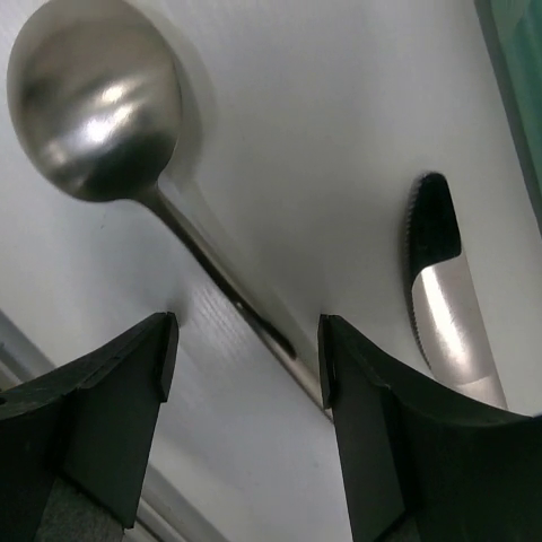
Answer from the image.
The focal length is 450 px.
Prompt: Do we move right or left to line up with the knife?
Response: It's right for the knife.

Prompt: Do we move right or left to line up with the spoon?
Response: It's left for the spoon.

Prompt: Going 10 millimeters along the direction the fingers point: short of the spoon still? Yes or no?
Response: Yes.

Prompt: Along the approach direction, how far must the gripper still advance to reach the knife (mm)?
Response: About 9 millimeters.

